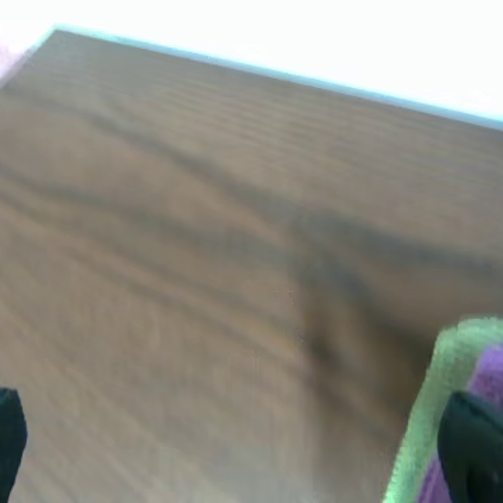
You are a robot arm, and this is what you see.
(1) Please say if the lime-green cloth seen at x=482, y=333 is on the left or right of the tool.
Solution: right
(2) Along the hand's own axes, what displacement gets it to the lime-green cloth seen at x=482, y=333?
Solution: right 0.093 meters; down 0.025 meters; forward 0.062 meters
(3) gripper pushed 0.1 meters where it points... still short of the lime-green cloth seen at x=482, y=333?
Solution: no
